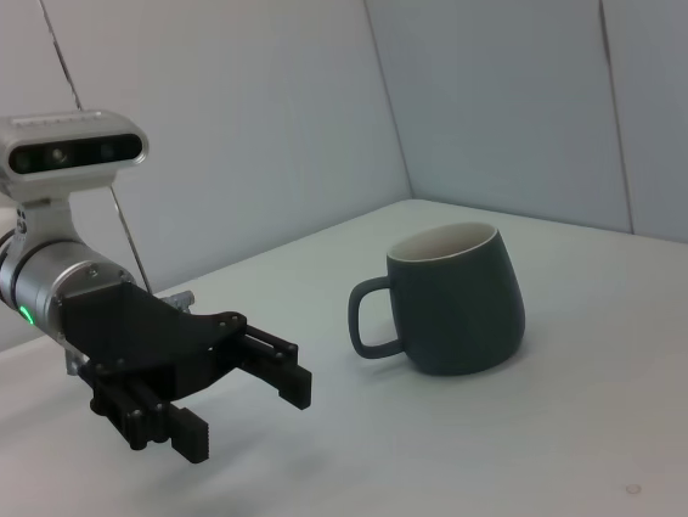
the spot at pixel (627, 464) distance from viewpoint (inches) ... 15.1
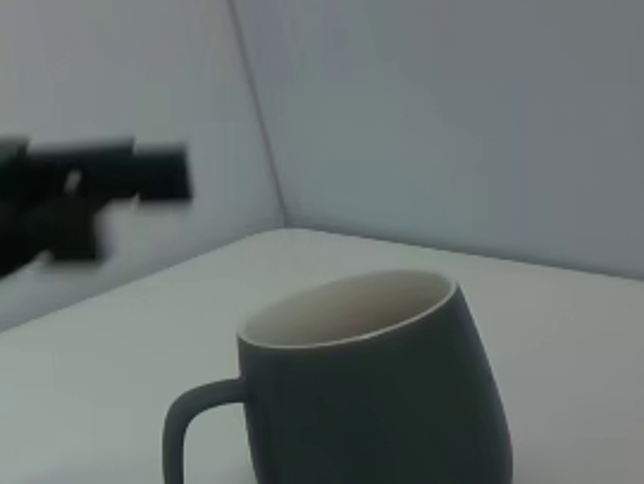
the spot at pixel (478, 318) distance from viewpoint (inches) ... 29.7
